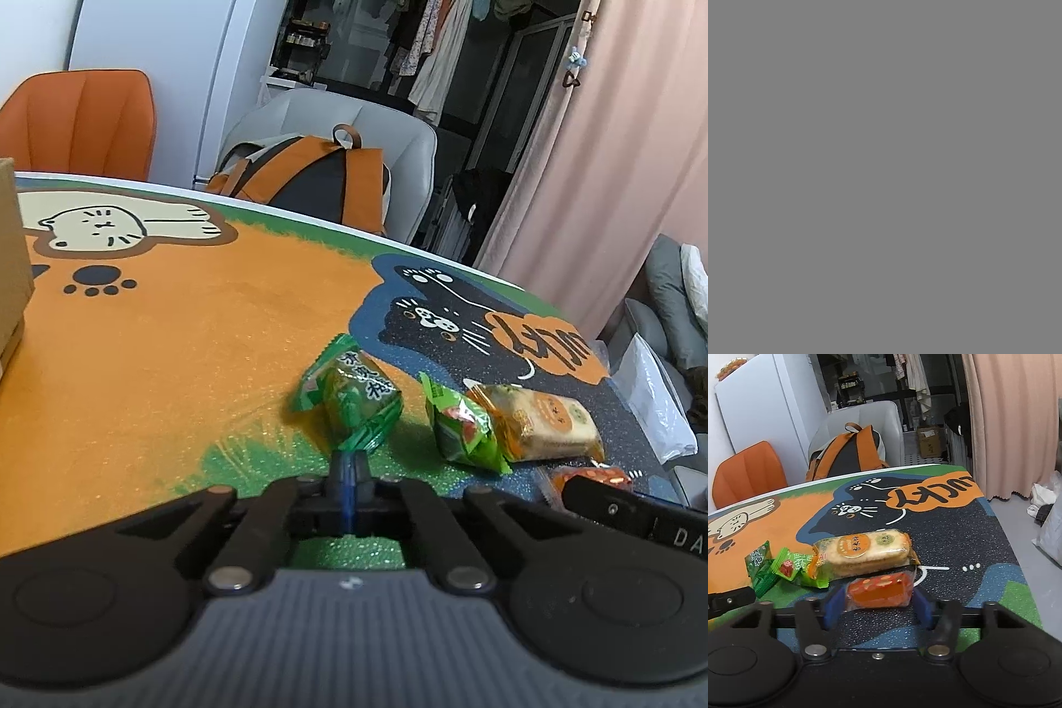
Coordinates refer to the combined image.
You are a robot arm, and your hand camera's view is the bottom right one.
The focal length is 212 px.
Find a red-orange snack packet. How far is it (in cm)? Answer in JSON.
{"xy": [880, 589], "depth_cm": 13.5}
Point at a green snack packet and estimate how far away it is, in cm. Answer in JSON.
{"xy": [759, 569], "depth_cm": 19.8}
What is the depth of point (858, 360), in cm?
231.4
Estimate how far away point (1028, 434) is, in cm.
111.2
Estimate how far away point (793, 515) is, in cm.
35.7
